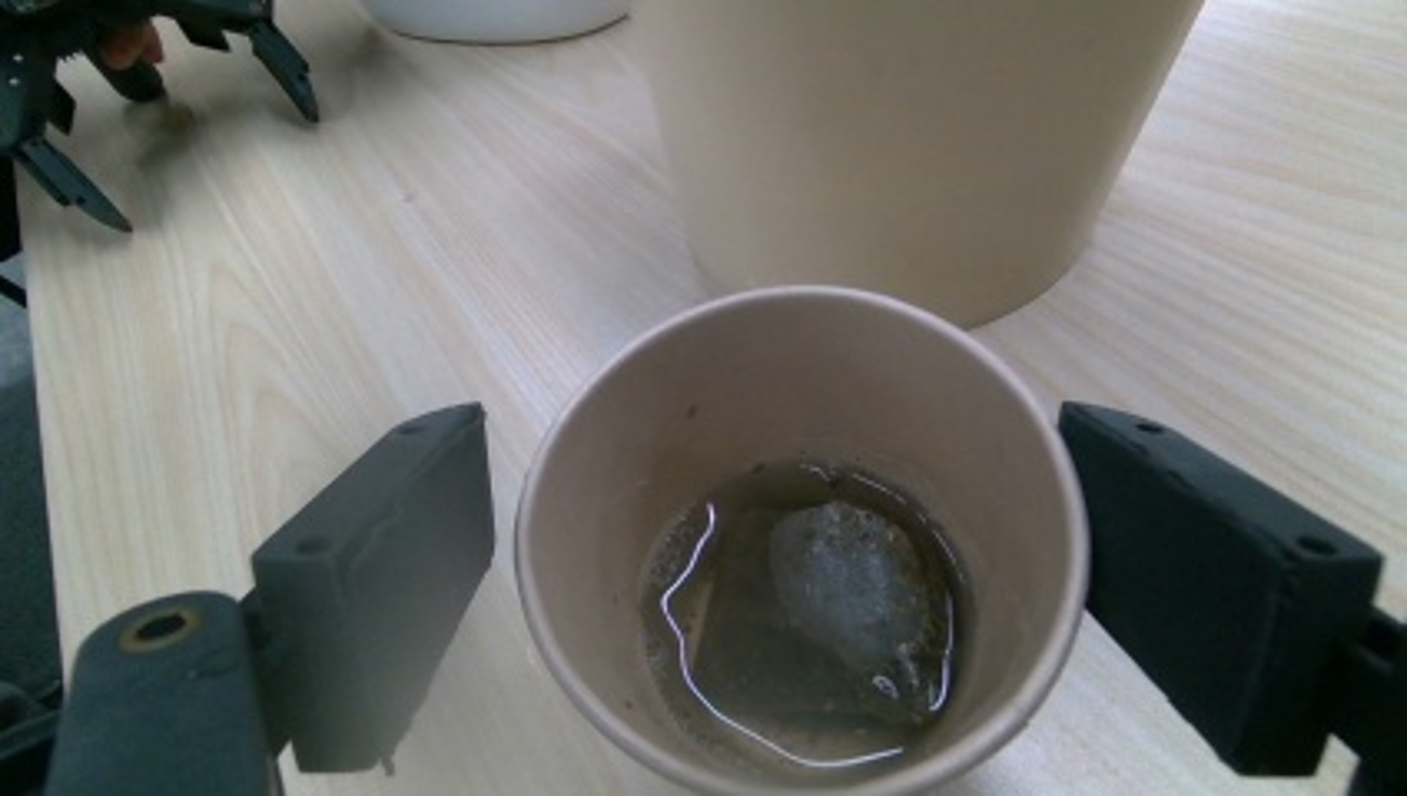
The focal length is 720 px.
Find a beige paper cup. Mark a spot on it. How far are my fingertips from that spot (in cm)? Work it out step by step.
Where the fingertips would meet: pixel (759, 439), depth ≈ 11.2 cm
Beige paper cup: pixel (900, 134), depth ≈ 15.2 cm
Ahead = object depth - fingertip depth = 15.2 - 11.2 = 4.0 cm
Right of the fingertips ≈ 3.3 cm
Down from the fingertips ≈ -6.2 cm
Distance = √(ahead² + right² + down²) = √(4.0² + 3.3² + (-6.2)²) = 8.1 cm
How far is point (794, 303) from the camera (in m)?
0.107
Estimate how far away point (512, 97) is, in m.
0.326
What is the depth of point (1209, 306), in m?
0.197
